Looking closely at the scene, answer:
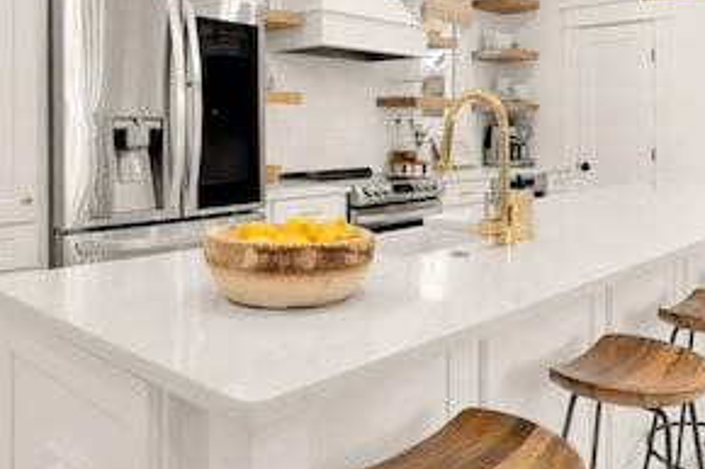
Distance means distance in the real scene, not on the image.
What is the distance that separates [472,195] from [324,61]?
1349 millimetres

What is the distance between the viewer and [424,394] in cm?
141

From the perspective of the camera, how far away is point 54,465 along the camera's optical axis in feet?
4.38

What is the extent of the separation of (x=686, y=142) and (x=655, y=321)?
316 centimetres

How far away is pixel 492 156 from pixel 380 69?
1.45 metres

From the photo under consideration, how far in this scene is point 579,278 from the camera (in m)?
1.47

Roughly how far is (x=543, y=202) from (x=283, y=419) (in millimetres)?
2114

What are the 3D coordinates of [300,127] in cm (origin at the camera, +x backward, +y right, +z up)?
(-430, -32, 68)

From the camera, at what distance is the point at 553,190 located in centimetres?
545

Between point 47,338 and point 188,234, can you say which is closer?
point 47,338

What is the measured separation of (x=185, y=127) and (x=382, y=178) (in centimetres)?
150

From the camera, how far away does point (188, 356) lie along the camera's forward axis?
1018 mm

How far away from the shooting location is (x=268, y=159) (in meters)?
4.15

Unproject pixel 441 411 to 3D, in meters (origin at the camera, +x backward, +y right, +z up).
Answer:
(-1.45, 0.18, -0.35)

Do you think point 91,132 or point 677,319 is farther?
point 91,132

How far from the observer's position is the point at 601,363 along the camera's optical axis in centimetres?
167

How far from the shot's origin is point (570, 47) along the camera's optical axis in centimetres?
546

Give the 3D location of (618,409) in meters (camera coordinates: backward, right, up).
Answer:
(-2.10, 0.79, -0.50)

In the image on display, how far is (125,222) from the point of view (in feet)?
9.05

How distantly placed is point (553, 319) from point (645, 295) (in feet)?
2.06

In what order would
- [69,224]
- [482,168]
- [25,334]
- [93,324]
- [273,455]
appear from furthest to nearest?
[482,168] → [69,224] → [25,334] → [93,324] → [273,455]

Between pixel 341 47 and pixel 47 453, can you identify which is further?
pixel 341 47

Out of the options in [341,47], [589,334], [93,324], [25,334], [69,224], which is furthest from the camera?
[341,47]
